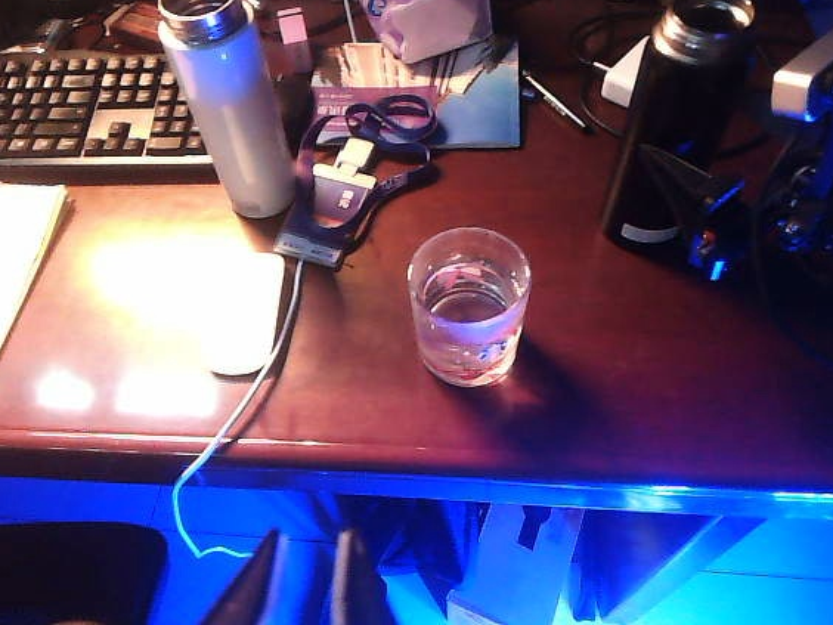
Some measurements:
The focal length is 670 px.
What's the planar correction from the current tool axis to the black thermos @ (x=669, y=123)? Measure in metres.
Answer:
0.192 m right, 0.046 m down
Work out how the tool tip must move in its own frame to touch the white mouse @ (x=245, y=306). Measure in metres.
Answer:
0.101 m left, 0.203 m down, 0.388 m forward
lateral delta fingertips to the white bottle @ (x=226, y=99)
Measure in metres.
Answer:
0.106 m left
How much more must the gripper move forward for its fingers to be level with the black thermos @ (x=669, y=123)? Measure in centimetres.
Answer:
36.1 cm
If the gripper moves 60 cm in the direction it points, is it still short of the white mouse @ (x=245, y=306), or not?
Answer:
No
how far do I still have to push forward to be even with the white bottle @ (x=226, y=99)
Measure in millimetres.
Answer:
423 mm
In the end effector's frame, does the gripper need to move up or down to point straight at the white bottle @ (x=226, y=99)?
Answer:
Down
